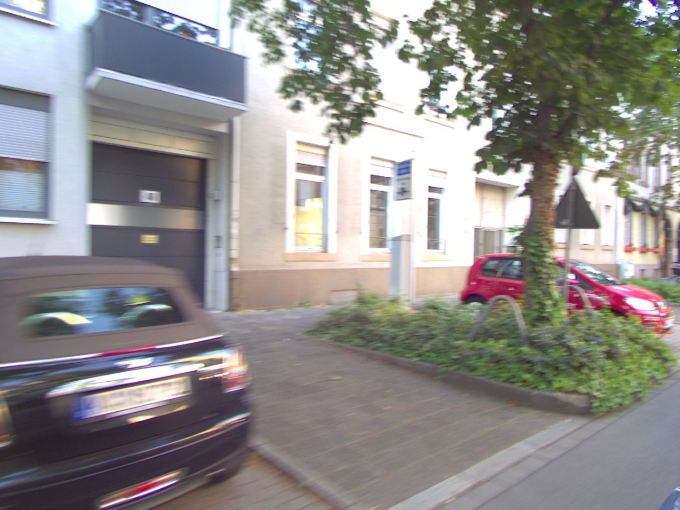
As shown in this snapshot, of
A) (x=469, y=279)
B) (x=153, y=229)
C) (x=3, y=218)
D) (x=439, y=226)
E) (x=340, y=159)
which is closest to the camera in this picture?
(x=3, y=218)

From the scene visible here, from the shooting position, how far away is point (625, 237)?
2449cm

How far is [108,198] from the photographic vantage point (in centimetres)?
837

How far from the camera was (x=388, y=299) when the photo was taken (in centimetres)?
784

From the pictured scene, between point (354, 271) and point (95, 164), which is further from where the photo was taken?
point (354, 271)

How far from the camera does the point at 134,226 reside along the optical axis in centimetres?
872

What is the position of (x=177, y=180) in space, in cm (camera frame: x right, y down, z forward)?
(-327, -145, 927)

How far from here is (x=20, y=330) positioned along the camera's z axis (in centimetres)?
358

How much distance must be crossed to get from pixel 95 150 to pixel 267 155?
3.34 m

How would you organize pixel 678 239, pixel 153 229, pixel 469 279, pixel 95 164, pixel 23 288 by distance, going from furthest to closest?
1. pixel 678 239
2. pixel 469 279
3. pixel 153 229
4. pixel 95 164
5. pixel 23 288

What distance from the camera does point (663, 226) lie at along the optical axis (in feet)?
95.0

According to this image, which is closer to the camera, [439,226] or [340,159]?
[340,159]

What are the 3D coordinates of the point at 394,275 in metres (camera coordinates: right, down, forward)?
(1.03, 0.39, 8.99)

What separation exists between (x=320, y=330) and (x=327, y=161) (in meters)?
5.01

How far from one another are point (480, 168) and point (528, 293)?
7.19 feet

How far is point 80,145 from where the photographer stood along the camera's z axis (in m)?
7.39

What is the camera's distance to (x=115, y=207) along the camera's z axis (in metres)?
8.48

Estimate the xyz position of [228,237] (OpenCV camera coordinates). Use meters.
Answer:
(-2.26, -0.34, 9.36)

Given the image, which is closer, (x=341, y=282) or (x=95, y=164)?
(x=95, y=164)

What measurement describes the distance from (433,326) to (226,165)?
5102 mm

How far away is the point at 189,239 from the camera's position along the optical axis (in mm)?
9417

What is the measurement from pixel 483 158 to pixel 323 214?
498cm

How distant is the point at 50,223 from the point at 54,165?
88 centimetres
